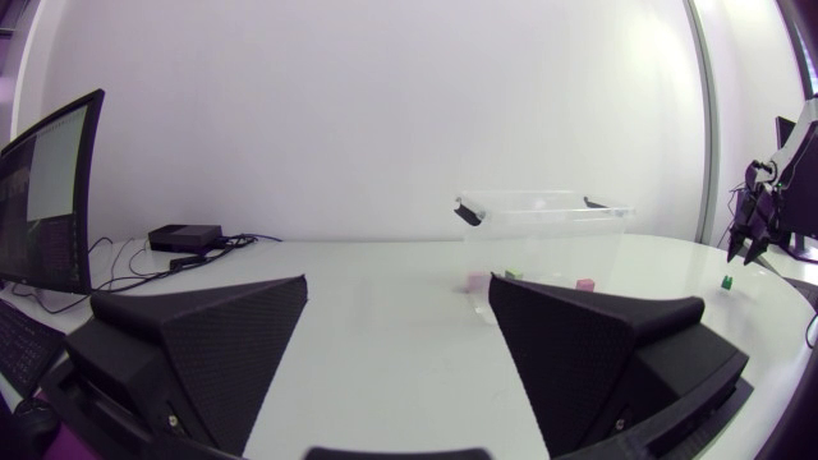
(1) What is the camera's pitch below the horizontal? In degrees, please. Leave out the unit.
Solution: 16
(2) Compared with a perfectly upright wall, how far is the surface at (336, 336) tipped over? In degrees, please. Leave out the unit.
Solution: 90
